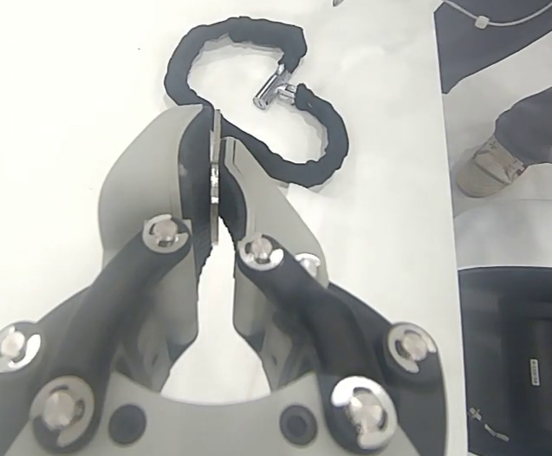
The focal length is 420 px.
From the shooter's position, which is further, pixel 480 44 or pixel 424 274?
pixel 480 44

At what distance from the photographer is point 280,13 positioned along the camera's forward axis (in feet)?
1.540

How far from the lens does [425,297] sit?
38.1 cm

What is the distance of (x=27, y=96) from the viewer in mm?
387

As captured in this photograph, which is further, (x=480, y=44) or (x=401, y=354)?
(x=480, y=44)

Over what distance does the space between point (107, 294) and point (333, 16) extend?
48.9 centimetres

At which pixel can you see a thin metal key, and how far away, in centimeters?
[215,188], 12.0 centimeters

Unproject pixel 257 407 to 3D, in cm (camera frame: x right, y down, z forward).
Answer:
(-0.3, 2.7, 6.9)

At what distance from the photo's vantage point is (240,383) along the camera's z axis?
333mm

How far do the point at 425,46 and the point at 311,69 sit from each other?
14.1cm

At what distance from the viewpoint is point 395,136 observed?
0.428 m

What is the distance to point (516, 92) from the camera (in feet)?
4.249

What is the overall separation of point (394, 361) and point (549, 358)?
2.843 feet

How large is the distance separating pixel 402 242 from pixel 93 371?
1.163 feet

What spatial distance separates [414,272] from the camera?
1.268 ft

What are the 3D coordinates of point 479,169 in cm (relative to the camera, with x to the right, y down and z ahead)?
(48.6, -14.1, 104.3)

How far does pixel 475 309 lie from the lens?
83.7cm

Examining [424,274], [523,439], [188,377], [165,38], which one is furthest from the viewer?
[523,439]
